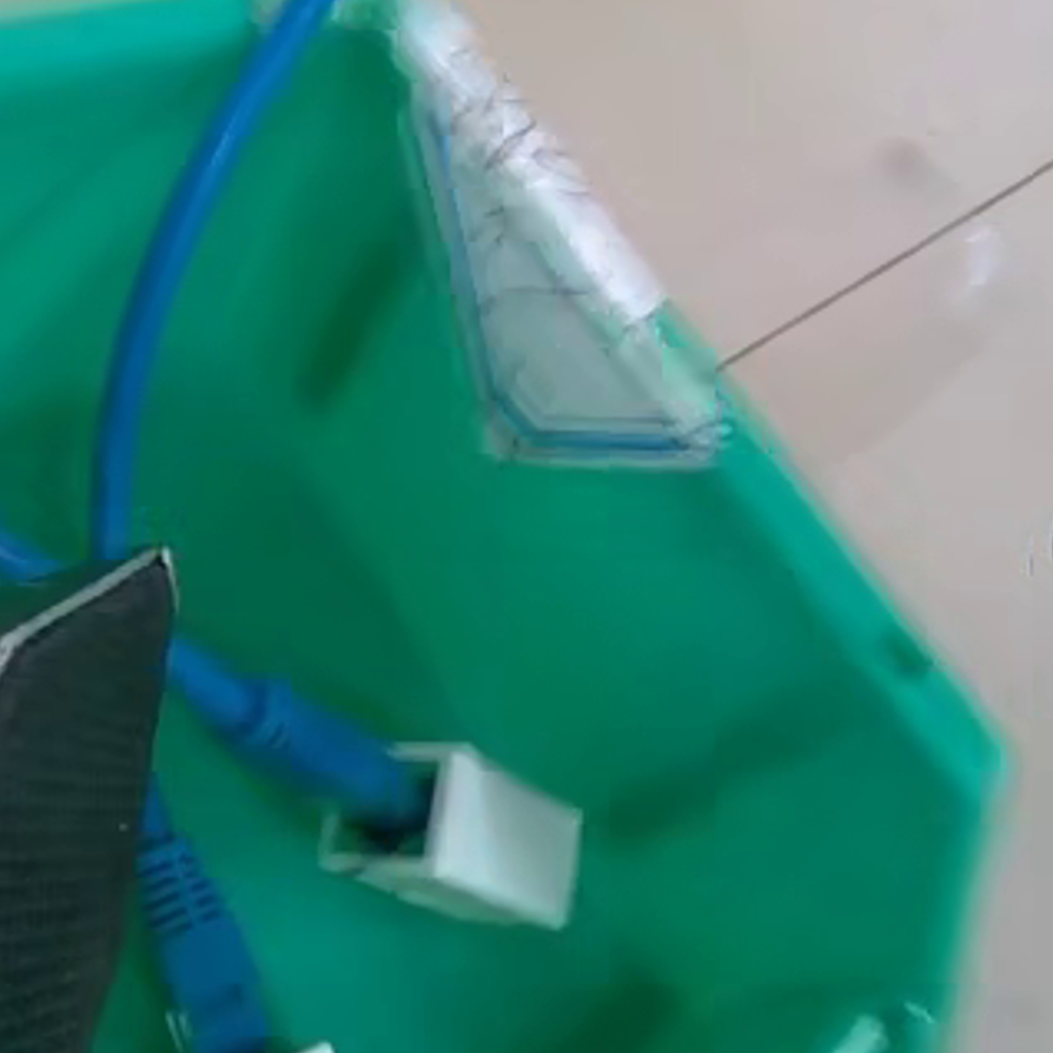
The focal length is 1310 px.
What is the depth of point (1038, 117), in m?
0.460
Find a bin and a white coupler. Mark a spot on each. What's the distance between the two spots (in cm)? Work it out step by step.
Bin: at (769, 610), depth ≈ 16.9 cm
White coupler: at (455, 836), depth ≈ 18.5 cm
Gap across the image ≈ 5.3 cm
Depth gap = 18.5 − 16.9 = 1.6 cm
Total distance = √(gap across the image² + depth gap²) = √(5.3² + 1.6²) = 5.5 cm
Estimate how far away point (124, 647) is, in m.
0.090
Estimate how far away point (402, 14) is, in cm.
17.3
